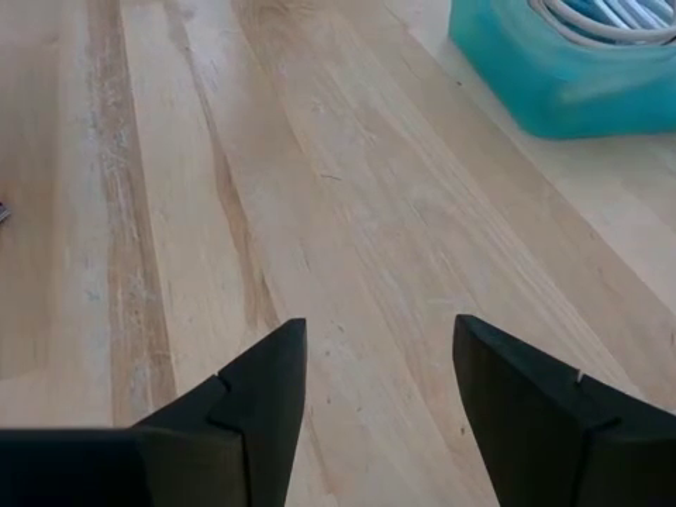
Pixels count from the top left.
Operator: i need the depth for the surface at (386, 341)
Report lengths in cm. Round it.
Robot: Close to 21 centimetres.
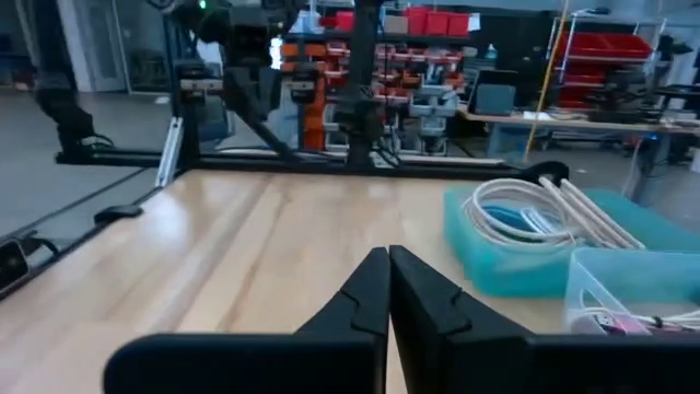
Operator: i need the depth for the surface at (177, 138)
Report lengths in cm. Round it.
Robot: Close to 69 centimetres.
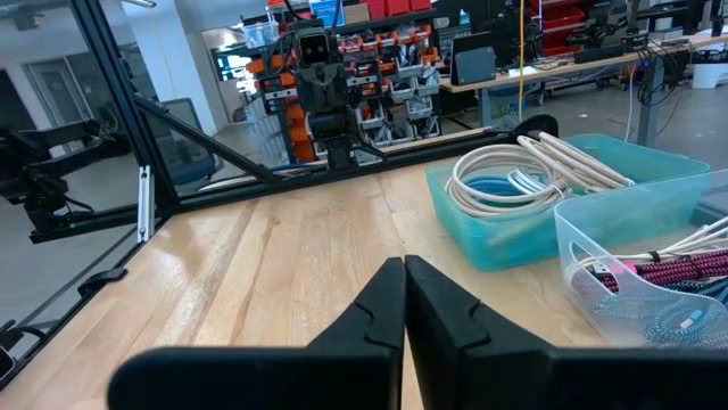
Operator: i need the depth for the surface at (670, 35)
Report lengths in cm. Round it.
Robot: Close to 258 centimetres.
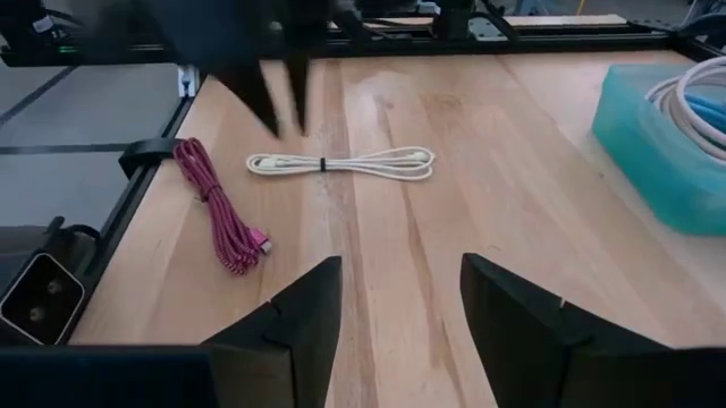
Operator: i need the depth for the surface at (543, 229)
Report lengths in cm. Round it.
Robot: Close to 30 centimetres.
